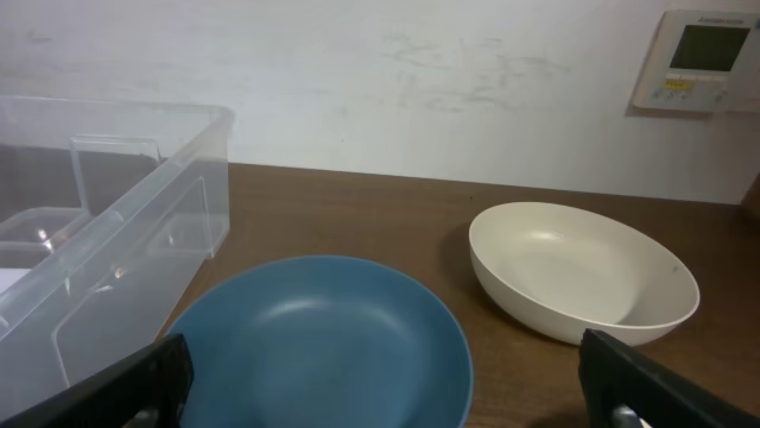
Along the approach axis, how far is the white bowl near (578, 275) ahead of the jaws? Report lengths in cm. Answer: 28.4 centimetres.
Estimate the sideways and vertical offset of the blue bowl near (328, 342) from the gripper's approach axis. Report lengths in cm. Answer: The sideways and vertical offset from the gripper's axis to the blue bowl near (328, 342) is 4.1 centimetres to the left and 15.9 centimetres down.
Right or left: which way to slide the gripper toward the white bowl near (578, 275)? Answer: From what I can see, right.
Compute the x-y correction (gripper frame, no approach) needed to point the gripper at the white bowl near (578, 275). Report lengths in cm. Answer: Move the gripper 22.0 centimetres to the right and 16.6 centimetres down.
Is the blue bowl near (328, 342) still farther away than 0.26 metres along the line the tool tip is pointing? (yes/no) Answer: No
